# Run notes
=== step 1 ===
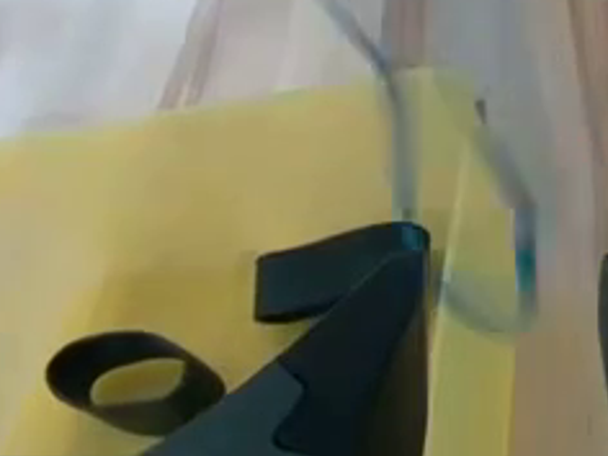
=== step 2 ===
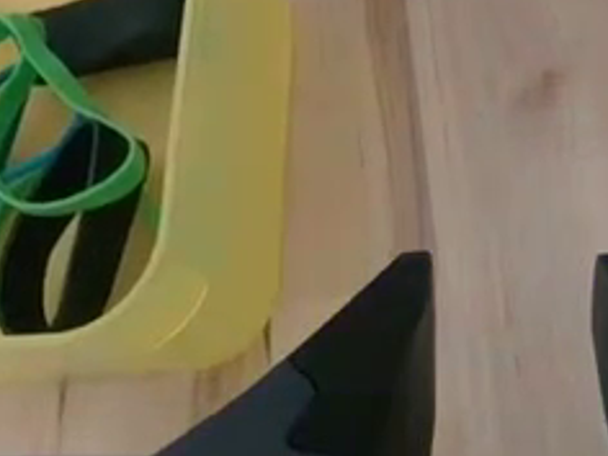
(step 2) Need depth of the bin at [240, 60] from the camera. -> 0.192 m
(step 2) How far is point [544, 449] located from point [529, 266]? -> 0.041 m
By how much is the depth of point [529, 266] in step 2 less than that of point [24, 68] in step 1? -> 0.243 m
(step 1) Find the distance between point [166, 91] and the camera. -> 0.367 m
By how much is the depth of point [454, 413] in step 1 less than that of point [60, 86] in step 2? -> 0.056 m
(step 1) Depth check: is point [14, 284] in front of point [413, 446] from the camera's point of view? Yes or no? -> No
